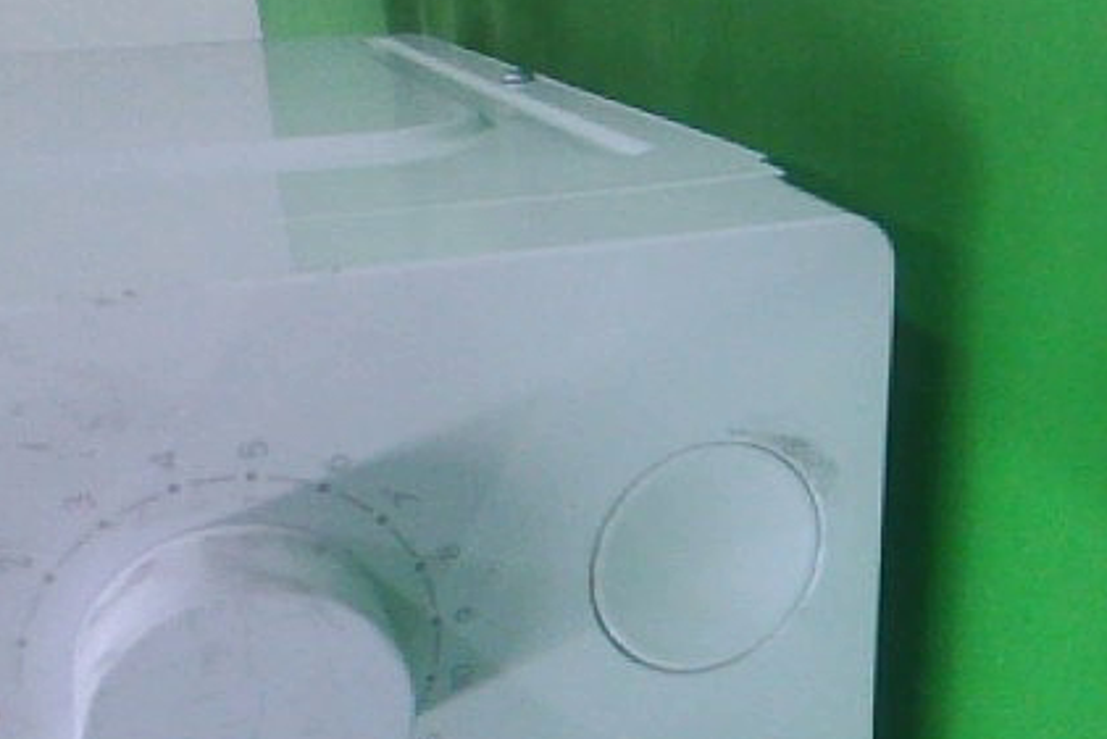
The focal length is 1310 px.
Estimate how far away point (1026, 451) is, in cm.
18.1
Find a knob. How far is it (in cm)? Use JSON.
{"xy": [245, 700], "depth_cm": 14.8}
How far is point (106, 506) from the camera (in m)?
0.15
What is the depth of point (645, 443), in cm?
17.3
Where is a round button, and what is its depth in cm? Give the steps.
Position in the image: (711, 550)
Edge pixels: (604, 633), (806, 482)
Size in the image = √((806 − 604)² + (633 − 482)²) = 252 px
True size ≈ 3.5 cm
Distance = focal length × true size / size in the image = 1310 × 3.5 / 252 = 18.2 cm
